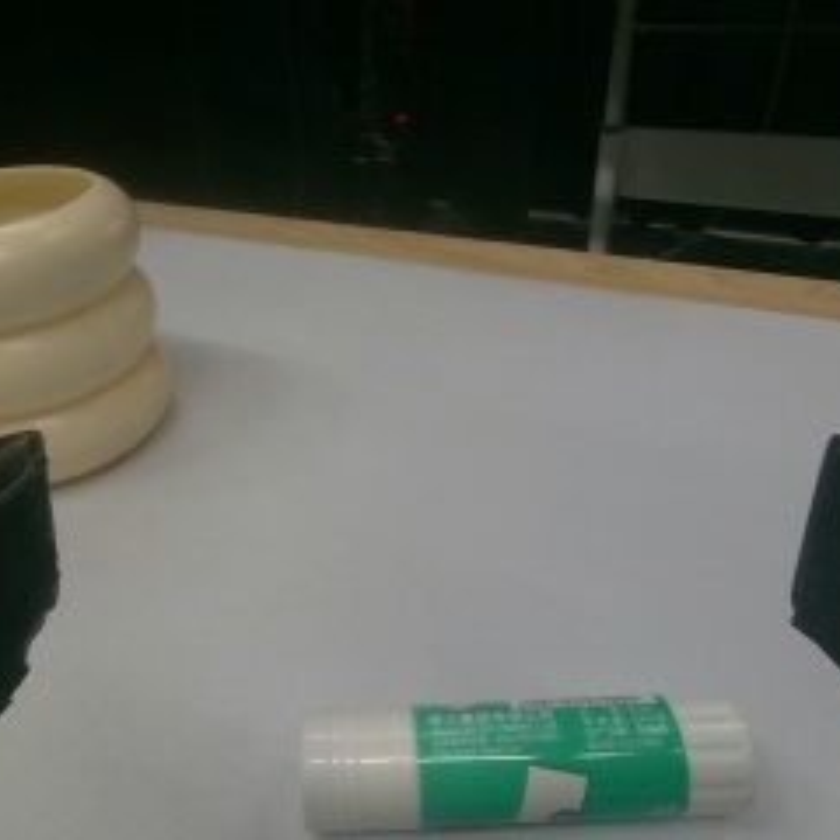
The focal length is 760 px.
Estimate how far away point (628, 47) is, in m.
1.477
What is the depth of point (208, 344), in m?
0.379
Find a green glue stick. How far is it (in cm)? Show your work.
Location: (572, 761)
Endpoints: (301, 773), (749, 751)
Span in the image = √((749 − 301)² + (773 − 751)²) = 449 px
Physical span ≈ 9.6 cm
Distance from the camera = focal length × physical span / span in the image = 760 × 9.6 / 449 = 16.2 cm
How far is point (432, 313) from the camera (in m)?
0.390
